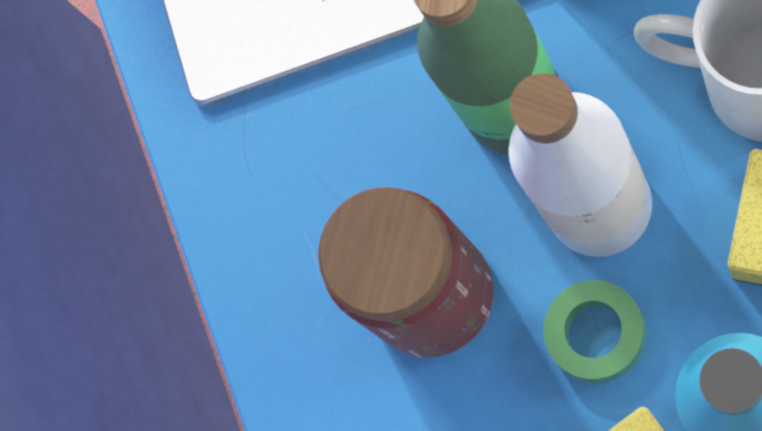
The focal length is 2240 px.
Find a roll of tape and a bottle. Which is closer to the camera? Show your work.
Roll of tape: pixel (577, 303), depth ≈ 124.1 cm
Bottle: pixel (577, 167), depth ≈ 110.2 cm
Comparison: 110.2 < 124.1
Closer: bottle
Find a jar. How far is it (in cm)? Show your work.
Location: (405, 271)
Opposite edges: (357, 321), (454, 224)
Apparent span = √((454 - 357)² + (321 - 224)²) = 137 px
Physical span ≈ 7.1 cm
Depth = focal length · physical span / apparent span = 2240 · 7.1 / 137 = 116.1 cm
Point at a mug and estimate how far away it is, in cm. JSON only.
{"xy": [724, 49], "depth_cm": 126.8}
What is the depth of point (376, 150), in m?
1.304
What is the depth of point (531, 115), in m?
1.048
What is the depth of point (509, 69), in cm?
114.5
